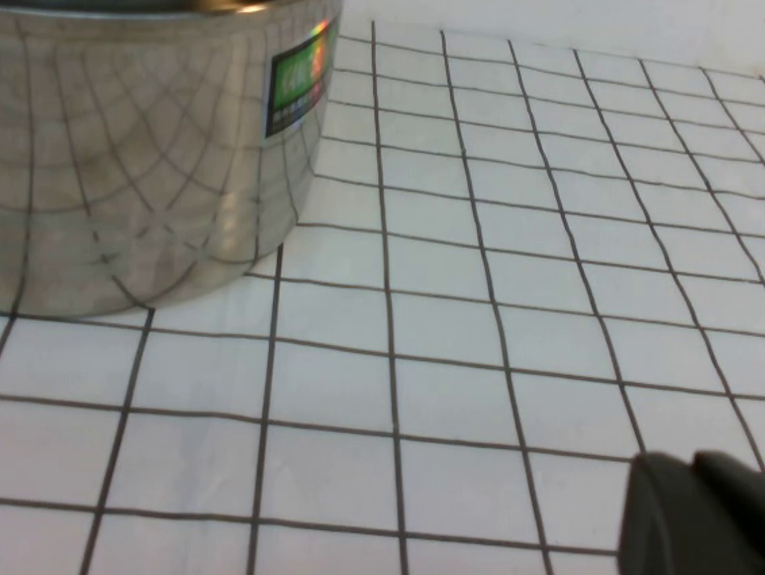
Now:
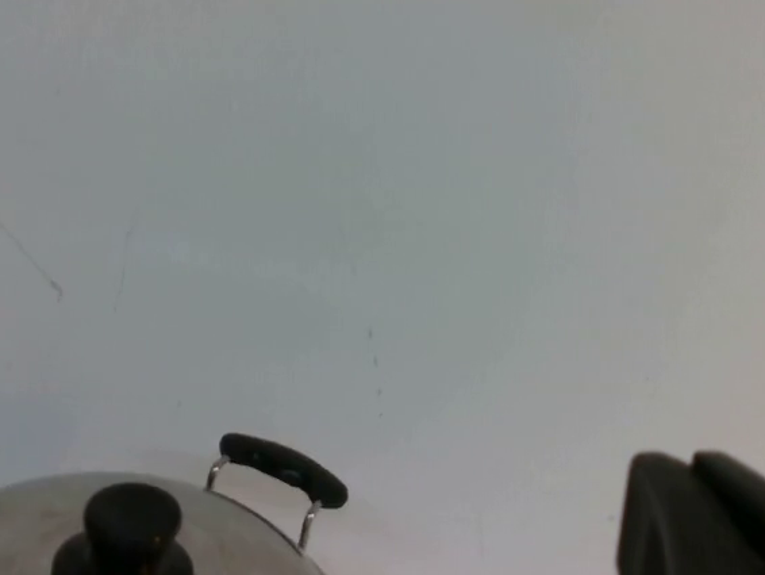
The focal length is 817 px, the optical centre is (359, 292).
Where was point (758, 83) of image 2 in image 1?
out of view
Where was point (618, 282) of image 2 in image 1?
out of view
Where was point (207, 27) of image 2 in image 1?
out of view
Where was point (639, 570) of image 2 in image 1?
on the gripper
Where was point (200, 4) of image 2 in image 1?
out of view
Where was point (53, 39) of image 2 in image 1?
out of view
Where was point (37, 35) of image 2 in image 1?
out of view
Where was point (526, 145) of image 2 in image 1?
out of view
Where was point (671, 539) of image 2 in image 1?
on the gripper
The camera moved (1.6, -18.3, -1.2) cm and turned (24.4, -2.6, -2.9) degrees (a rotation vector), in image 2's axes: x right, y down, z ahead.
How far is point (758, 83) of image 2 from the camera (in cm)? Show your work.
Same point in image 1: out of view, so can't triangulate
Estimated depth ≈ 45.8 cm
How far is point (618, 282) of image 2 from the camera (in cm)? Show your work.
Same point in image 1: out of view, so can't triangulate
Estimated depth ≈ 48.8 cm
